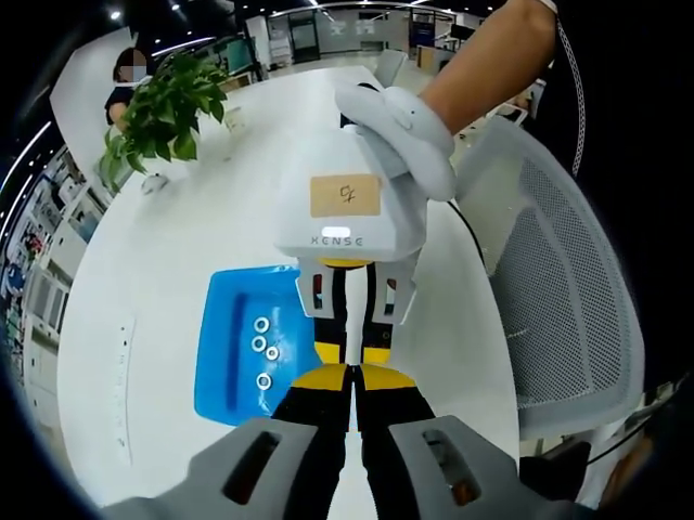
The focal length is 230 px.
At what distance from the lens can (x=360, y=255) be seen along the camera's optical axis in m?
0.09

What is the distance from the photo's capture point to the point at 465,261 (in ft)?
0.94

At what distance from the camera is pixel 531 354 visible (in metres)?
0.22

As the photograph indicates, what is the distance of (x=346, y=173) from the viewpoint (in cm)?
7.9

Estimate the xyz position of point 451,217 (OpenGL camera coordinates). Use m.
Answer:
(0.155, 0.069, -0.330)

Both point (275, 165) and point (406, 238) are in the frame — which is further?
point (275, 165)

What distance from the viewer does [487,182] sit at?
31.5 centimetres

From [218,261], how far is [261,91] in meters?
1.13

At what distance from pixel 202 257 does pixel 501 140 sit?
0.52 m

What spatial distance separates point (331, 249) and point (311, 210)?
0.053ft

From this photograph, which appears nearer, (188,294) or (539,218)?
(539,218)

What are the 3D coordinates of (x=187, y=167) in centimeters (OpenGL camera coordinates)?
(-46.4, 26.4, -48.0)

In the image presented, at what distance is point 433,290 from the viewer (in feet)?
0.88

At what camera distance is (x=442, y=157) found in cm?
7.1

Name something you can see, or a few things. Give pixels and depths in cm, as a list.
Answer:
- tan label [347, 195]: 7.9 cm

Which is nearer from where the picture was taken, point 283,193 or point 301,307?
point 283,193

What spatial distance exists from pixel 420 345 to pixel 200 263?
0.34 meters

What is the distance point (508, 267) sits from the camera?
292 millimetres
